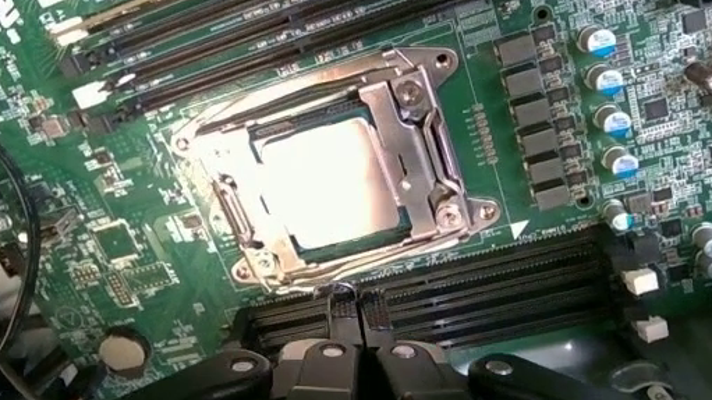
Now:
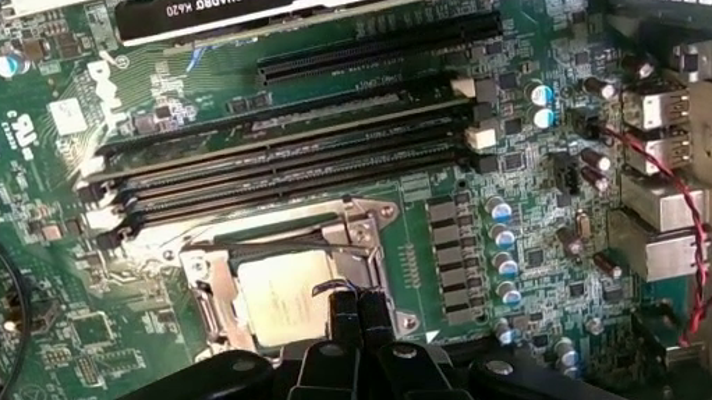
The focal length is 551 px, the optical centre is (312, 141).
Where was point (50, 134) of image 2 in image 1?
[32, 8]
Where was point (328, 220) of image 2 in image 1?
[366, 80]
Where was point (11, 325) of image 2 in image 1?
[24, 235]
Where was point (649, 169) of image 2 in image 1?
out of view
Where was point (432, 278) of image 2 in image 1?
[513, 149]
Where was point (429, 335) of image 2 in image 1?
[516, 227]
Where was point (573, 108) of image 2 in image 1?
out of view
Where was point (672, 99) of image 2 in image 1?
out of view
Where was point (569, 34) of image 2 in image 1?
out of view
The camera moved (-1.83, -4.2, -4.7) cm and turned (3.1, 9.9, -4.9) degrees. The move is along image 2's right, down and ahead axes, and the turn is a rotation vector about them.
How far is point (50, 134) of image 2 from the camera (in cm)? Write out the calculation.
Match in image 1: (32, 8)
Lens distortion: small
With the camera's turn undone = (32, 8) rotated by (-3.1, -9.9, 4.9) degrees = (-83, -4)
Parallax in y = -4 - 134 = -138 px
Pixels from centre = -4 - 141 = -145 px
Depth = (focal length × move down - pixels from centre × move ahead) / parallax = (551 × (-4.2) - (-145) × (-4.7)) / (-138) = (-2314.2 - 681.5) / (-138) = -2995.7 / (-138) = 21.7 cm
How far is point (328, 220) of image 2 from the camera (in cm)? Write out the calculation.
Match in image 1: (366, 80)
Lens distortion: small
With the camera's turn undone = (366, 80) rotated by (-3.1, -9.9, 4.9) degrees = (274, 111)
Parallax in y = 111 - 220 = -109 px
Pixels from centre = 111 - 141 = -30 px
Depth = (focal length × move down - pixels from centre × move ahead) / parallax = (551 × (-4.2) - (-30) × (-4.7)) / (-109) = (-2314.2 - 141) / (-109) = -2455.2 / (-109) = 22.5 cm
